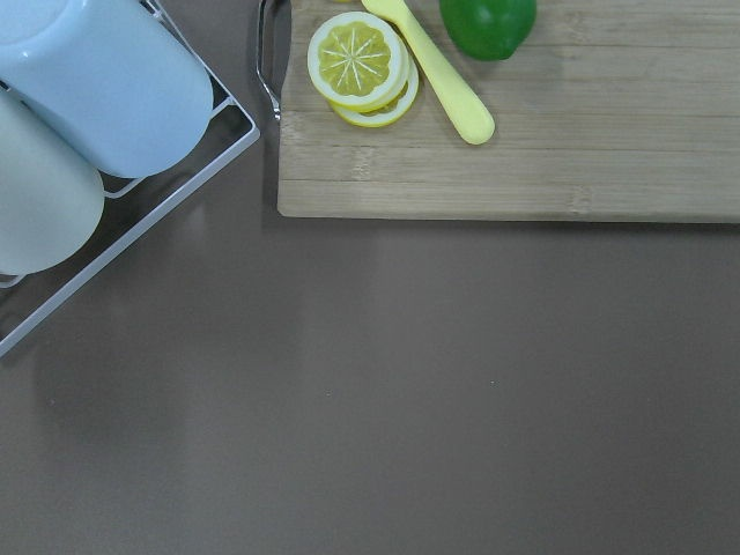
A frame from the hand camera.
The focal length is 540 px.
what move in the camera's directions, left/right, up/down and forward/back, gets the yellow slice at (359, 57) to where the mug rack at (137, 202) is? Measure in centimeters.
left 14.6, down 8.5, forward 2.6
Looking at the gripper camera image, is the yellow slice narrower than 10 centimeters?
Yes
